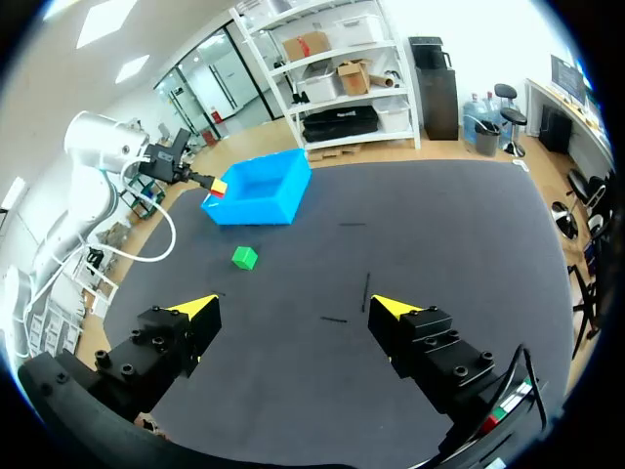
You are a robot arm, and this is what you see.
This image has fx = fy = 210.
Input: Need depth of the green cube at column 245, row 256 from the camera. I need it in centimeters. No need to be exact.
Output: 35 centimetres
Input: What is the depth separation between the spot at pixel column 230, row 230 and the spot at pixel column 127, row 205, the farther of the two, in centimeters? No need to be exact.
Output: 281 centimetres
Input: How far from the camera would you say the spot at pixel column 345, row 234 is, in centimeters? No need to be exact.
Output: 34 centimetres
Input: checking depth order, the spot at pixel column 386, row 288 or the spot at pixel column 184, row 362 nearer the camera?
Output: the spot at pixel column 184, row 362
Input: How far apart are the spot at pixel column 230, row 230 and the green cube at column 245, row 256 in real space, point to point, in centimeters? No need to be exact.
Output: 14 centimetres
